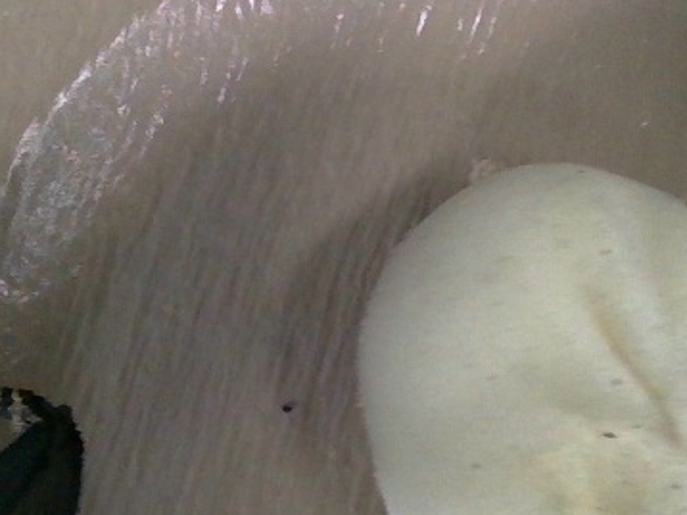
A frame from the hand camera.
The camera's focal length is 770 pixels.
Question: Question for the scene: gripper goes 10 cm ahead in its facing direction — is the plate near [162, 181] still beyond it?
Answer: No

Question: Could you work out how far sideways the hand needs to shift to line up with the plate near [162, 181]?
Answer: For the plate near [162, 181]: 0.035 m to the left.

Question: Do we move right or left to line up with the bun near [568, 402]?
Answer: It's right for the bun near [568, 402].

